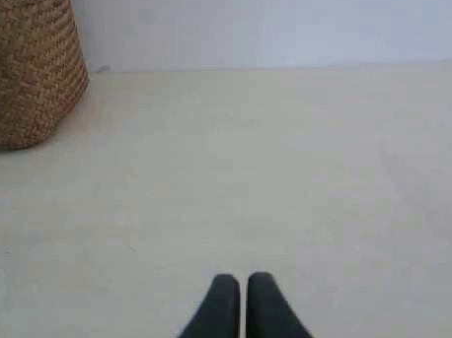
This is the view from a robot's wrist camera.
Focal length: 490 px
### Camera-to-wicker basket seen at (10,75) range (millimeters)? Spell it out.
four hundred seventy-nine millimetres

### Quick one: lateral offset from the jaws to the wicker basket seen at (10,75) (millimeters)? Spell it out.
two hundred twenty-six millimetres to the left

